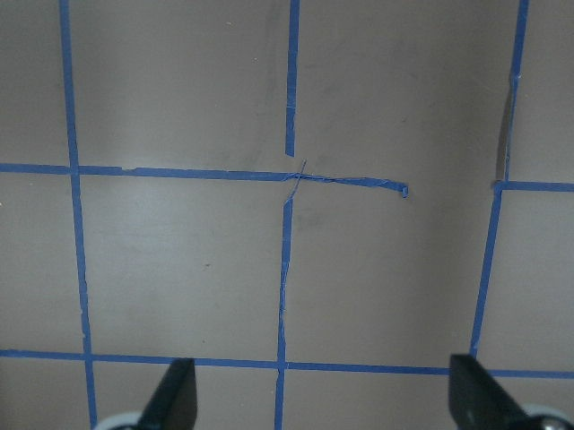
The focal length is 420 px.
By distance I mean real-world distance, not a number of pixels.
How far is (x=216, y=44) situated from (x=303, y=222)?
8.51 inches

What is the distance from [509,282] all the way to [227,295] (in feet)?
1.11

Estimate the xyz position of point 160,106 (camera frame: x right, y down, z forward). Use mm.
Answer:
(-140, -121, 457)

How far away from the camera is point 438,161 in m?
0.47

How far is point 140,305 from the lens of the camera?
1.677 feet

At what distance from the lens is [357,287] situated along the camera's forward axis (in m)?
0.50

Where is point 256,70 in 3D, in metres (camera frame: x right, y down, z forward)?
(-0.034, -0.157, 0.447)

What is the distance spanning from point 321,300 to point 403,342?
116 mm

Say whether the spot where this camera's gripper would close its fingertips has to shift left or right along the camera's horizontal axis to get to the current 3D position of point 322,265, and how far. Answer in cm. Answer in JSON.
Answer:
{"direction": "right", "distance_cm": 2.8}

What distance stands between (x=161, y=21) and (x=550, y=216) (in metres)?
0.48

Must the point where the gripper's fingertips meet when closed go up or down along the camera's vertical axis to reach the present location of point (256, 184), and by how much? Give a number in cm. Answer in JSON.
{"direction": "up", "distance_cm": 9.5}

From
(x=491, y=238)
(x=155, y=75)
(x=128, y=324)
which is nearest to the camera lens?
(x=155, y=75)

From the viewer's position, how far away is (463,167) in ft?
1.53

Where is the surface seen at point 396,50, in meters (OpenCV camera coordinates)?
(0.115, -0.175, 0.439)

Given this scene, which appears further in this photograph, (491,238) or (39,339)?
(39,339)

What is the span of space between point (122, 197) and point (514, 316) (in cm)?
48.9

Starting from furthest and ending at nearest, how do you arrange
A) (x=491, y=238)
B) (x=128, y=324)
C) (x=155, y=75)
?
(x=128, y=324), (x=491, y=238), (x=155, y=75)

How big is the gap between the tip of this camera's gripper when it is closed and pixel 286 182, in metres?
0.33

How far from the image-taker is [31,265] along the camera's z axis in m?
0.50

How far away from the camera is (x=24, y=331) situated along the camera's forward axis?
1.711ft

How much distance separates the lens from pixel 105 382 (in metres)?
0.54

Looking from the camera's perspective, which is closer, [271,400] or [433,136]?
[433,136]

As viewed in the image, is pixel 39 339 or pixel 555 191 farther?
pixel 39 339

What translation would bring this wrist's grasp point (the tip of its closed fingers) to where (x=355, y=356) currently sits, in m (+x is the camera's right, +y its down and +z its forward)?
(0.072, 0.117, 0.361)

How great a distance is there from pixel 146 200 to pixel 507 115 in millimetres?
413

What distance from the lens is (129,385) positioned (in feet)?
1.76

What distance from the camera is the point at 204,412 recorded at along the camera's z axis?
0.54m
